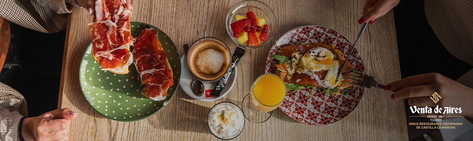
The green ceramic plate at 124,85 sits 21.0 inches from the camera.
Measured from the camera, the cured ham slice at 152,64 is 20.6 inches away.
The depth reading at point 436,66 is 30.3 inches.
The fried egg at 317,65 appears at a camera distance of 20.7 inches.
